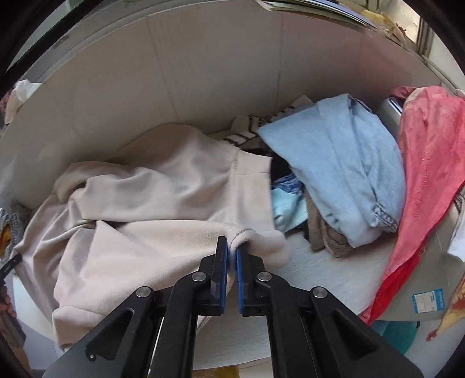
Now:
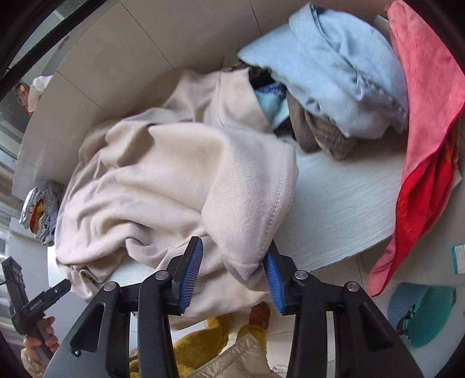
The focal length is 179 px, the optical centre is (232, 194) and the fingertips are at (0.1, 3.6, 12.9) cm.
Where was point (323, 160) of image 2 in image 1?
[326, 258]
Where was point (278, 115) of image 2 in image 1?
[296, 217]
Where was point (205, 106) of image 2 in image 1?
[216, 190]
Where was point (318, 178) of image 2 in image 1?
[321, 274]
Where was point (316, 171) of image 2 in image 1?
[319, 268]
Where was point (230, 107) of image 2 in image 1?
[246, 206]
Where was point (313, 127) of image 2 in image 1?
[326, 235]
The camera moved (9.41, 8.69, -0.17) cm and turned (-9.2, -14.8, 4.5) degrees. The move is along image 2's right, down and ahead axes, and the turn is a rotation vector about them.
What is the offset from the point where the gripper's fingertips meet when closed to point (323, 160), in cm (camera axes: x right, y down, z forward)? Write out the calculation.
Same point in image 1: (326, 258)
Lens distortion: too large to triangulate
Depth by eye ≈ 20.0 cm
Right of the camera ≈ 11.3 cm
Down from the camera ≈ -4.2 cm
Offset = (right, down, depth) - fingertips = (11.3, -4.2, 20.0) - (0.1, 3.6, 12.9) = (11.2, -7.8, 7.1) cm
Between the fingers? no
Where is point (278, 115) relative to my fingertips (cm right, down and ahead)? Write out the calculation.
Same point in image 1: (296, 217)
Lens distortion: small
With the camera's turn undone = (296, 217) rotated by (9.2, 14.8, -4.5) degrees = (355, 181)
Shift in x = 355 - 278 = 77 px
Pixels from centre = 355 - 232 = 123 px
Depth = (focal length × move right - pixels from centre × move ahead) / shift = (179 × 9.41 - 123 × (-0.17)) / 77 = (1684.39 - (-20.91)) / 77 = 1705.3 / 77 = 22.1 cm
Right of the camera ≈ 6.2 cm
Down from the camera ≈ -10.6 cm
Offset = (right, down, depth) - fingertips = (6.2, -10.6, 22.1) - (0.1, 3.6, 12.9) = (6.1, -14.2, 9.2) cm
Between the fingers? no
